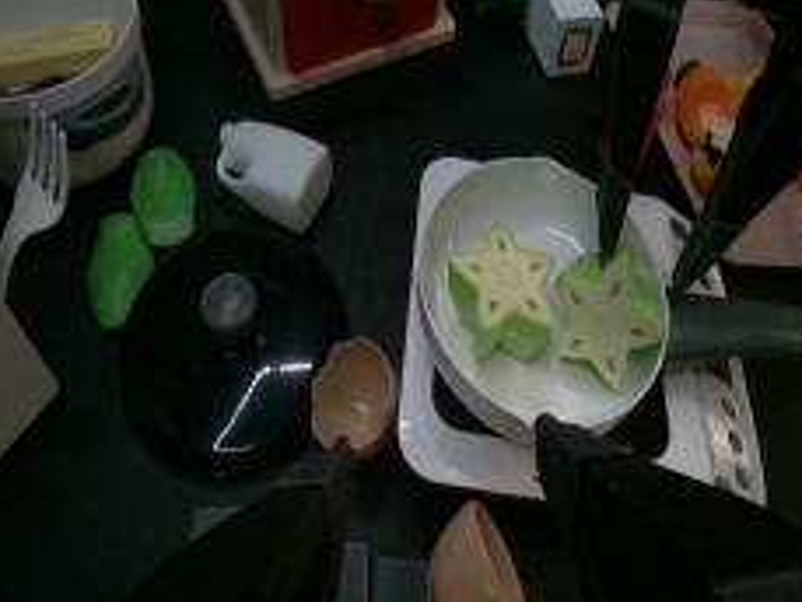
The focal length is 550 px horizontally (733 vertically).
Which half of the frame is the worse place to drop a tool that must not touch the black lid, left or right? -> Left
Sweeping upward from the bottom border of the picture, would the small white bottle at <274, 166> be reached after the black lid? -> Yes
